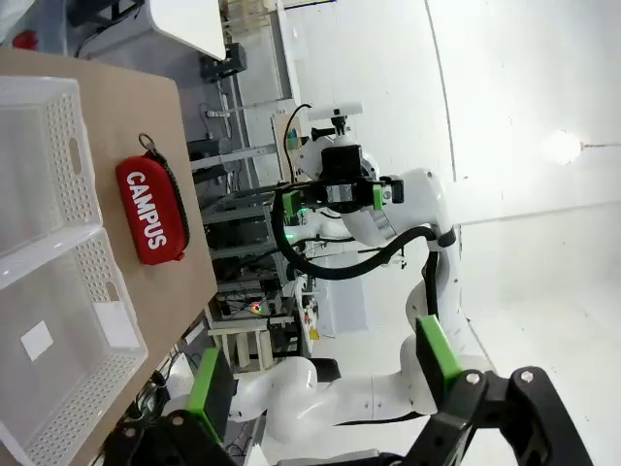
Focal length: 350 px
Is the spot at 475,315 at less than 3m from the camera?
No.
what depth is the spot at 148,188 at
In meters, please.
It's roughly 0.600m from the lens.
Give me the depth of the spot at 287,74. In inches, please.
I'd estimate 134.4in.
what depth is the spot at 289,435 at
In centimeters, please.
It's roughly 68.6cm from the lens.
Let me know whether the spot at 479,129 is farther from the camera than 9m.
No.
